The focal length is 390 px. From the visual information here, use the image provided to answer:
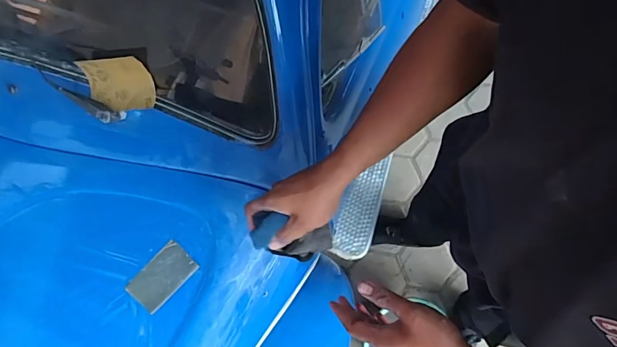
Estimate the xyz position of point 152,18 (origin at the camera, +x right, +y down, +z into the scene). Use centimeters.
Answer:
(-62.8, -62.5, 158.7)

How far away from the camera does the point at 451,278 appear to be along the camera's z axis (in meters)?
1.48

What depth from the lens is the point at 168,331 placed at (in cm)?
70.2

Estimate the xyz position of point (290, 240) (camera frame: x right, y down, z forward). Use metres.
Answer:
(-0.026, 0.093, 0.550)

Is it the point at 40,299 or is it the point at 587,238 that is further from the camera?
the point at 40,299

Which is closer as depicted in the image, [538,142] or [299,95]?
[538,142]

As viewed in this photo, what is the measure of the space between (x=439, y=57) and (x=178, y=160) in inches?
19.34

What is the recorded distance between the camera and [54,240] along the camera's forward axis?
2.306 feet

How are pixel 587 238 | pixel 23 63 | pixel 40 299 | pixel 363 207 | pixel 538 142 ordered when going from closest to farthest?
pixel 587 238, pixel 538 142, pixel 40 299, pixel 23 63, pixel 363 207

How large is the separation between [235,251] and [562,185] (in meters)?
0.57

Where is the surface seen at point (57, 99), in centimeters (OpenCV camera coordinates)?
(-47.5, -14.1, 74.7)

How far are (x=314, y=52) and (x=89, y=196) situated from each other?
485 millimetres

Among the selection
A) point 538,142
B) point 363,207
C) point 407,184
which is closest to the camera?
point 538,142

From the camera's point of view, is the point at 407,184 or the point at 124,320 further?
the point at 407,184

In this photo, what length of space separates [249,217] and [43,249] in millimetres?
415

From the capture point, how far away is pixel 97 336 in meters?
0.69

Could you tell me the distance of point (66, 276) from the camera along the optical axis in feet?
2.28

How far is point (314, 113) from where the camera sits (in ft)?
2.44

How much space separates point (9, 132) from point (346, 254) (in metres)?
0.98

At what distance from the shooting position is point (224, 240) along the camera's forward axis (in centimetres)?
72.1

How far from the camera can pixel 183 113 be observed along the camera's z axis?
0.74 meters

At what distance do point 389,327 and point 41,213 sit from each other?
630 mm

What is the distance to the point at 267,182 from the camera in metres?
0.74
